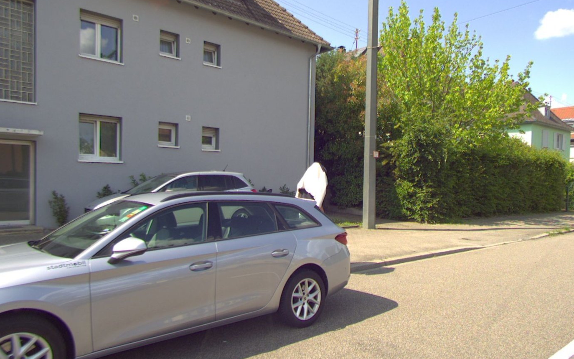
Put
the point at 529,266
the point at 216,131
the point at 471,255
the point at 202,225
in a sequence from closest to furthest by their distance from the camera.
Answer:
the point at 202,225 < the point at 529,266 < the point at 471,255 < the point at 216,131

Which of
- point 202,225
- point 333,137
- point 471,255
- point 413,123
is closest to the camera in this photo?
point 202,225

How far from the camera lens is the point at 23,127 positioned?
420 inches

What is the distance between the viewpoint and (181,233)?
15.3ft

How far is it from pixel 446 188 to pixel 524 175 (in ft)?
23.4

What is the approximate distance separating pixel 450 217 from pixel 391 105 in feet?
16.4

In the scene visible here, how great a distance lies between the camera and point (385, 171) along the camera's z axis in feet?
57.2

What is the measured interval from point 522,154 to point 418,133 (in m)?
8.64

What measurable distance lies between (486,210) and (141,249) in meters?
17.5

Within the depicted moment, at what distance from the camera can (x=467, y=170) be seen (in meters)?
17.4

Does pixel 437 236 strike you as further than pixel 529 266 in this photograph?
Yes

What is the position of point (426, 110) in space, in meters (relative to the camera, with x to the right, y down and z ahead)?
(6.24, -2.96, 18.49)

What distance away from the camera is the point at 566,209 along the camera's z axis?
25070mm

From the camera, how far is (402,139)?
54.0ft

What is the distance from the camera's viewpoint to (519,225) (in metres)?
15.4

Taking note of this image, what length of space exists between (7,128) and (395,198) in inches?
520

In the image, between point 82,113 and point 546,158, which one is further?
point 546,158

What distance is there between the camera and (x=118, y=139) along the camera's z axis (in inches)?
491

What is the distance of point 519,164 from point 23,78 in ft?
69.4

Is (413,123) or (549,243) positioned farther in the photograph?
(413,123)

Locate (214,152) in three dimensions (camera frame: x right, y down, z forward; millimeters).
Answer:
(-2468, -882, 14168)

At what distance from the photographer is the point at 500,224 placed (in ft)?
51.9

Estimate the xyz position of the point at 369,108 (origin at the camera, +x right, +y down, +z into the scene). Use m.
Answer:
(2.68, -2.20, 13.49)
